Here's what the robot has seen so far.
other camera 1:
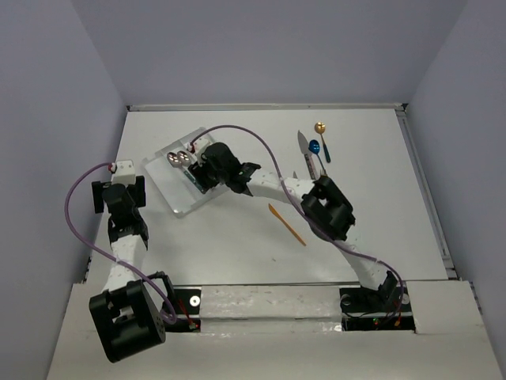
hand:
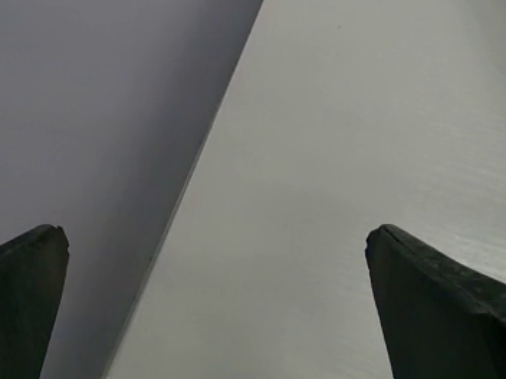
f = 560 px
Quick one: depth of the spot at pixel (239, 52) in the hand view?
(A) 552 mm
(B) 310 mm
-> B
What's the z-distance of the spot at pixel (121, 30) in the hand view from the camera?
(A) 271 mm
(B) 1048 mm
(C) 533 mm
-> A
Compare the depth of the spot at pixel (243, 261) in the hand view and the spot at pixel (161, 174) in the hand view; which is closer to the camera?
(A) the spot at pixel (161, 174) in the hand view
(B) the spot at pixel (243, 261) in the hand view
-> B
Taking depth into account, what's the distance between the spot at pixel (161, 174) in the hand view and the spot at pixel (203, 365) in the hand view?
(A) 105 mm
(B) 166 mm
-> A
